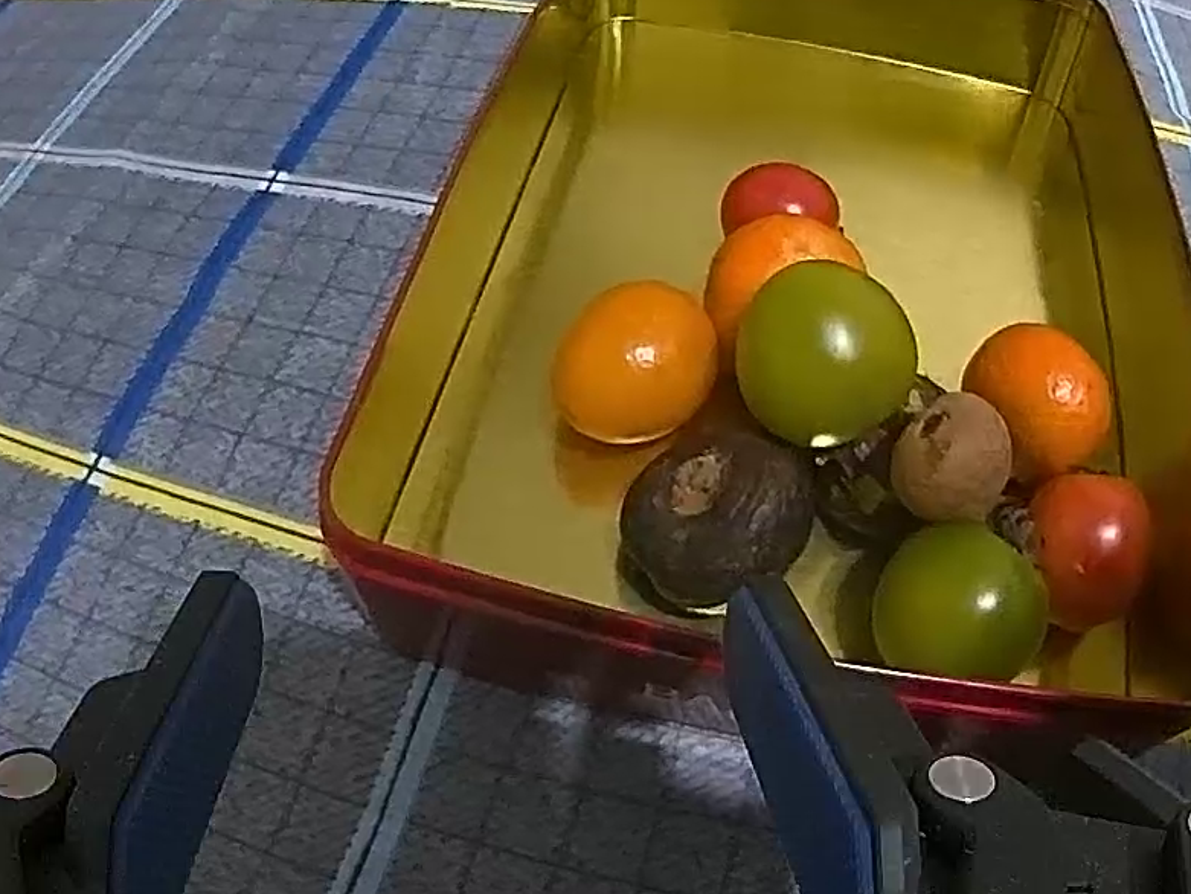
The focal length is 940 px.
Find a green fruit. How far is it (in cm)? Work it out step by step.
Position in the image: (827, 340)
Endpoints: (771, 278), (871, 428)
Size in the image = √((871 − 771)² + (428 − 278)²) = 180 px
Physical size ≈ 3.5 cm
Depth = focal length × physical size / size in the image = 940 × 3.5 / 180 = 18.3 cm
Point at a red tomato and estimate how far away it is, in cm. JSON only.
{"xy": [1089, 520], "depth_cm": 16.4}
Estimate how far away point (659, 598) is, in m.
0.195
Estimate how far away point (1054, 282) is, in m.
0.237
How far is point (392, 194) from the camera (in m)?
0.280
